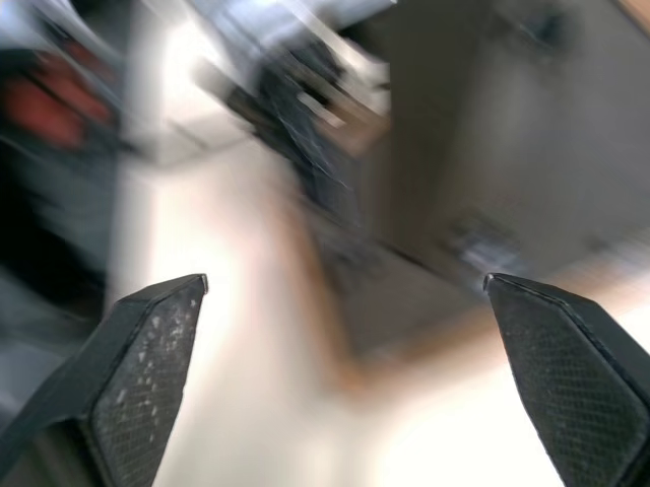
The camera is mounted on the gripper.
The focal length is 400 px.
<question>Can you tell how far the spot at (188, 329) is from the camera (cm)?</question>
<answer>8.9 cm.</answer>
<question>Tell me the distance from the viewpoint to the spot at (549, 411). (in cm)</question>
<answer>7.5 cm.</answer>
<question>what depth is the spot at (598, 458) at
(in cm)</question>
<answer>6.3 cm.</answer>
